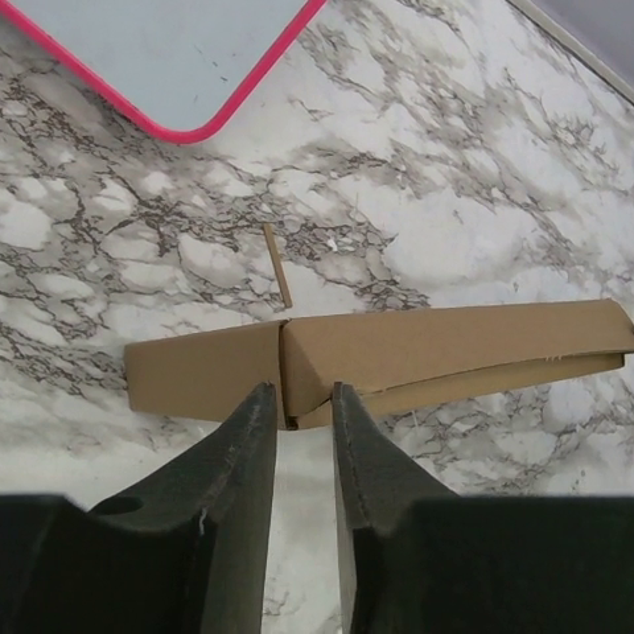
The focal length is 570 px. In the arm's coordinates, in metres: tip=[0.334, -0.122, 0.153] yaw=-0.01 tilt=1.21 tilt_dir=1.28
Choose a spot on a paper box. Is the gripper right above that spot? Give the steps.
Paper box: pixel (439, 355)
Going straight down, the gripper lands at: (127, 429)
Offset right in the image: about 0.057 m
Offset up in the image: about 0.018 m
Image right, in the arm's axes = (cos(yaw), sin(yaw)) = (cos(-0.01), sin(-0.01)) = (1.000, -0.010)
Image up, in the arm's axes = (-sin(yaw), cos(yaw)) = (0.010, 1.000)
Move = offset right * image right + offset up * image up = 0.057 * (1.000, -0.010) + 0.018 * (0.010, 1.000) = (0.057, 0.017) m
New position = tip + move = (0.334, -0.122) + (0.057, 0.017) = (0.391, -0.105) m
Length of the move = sqrt(0.057^2 + 0.017^2) = 0.059 m
Lined up (within 0.02 m)? 0.059 >= 0.02, so no
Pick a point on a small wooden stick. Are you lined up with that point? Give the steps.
Small wooden stick: pixel (268, 230)
Going straight down, the gripper lands at: (127, 429)
Offset right in the image: about 0.069 m
Offset up in the image: about 0.114 m
Image right, in the arm's axes = (cos(yaw), sin(yaw)) = (cos(-0.01), sin(-0.01)) = (1.000, -0.010)
Image up, in the arm's axes = (-sin(yaw), cos(yaw)) = (0.010, 1.000)
Move = offset right * image right + offset up * image up = 0.069 * (1.000, -0.010) + 0.114 * (0.010, 1.000) = (0.070, 0.113) m
New position = tip + move = (0.334, -0.122) + (0.070, 0.113) = (0.404, -0.009) m
Length of the move = sqrt(0.070^2 + 0.113^2) = 0.133 m
Lined up (within 0.02 m)? 0.133 >= 0.02, so no
